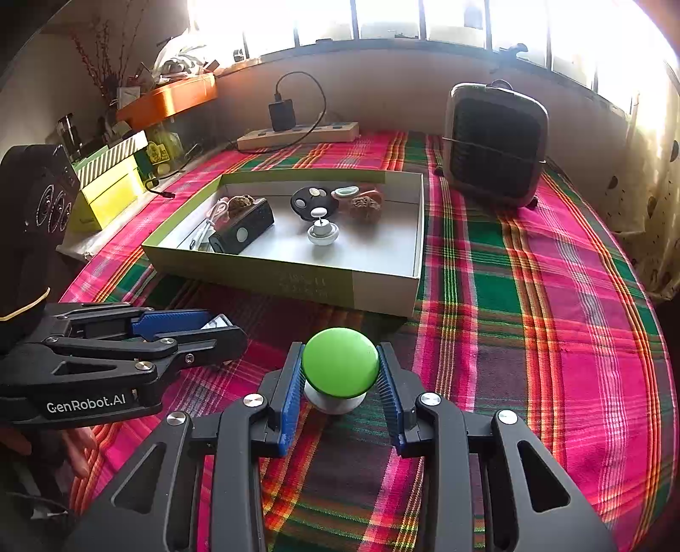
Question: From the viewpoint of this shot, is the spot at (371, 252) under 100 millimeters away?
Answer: No

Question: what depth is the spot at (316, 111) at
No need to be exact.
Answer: 508 millimeters

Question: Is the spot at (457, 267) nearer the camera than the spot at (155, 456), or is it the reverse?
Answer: The spot at (155, 456)

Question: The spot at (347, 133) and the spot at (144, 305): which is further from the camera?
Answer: The spot at (347, 133)

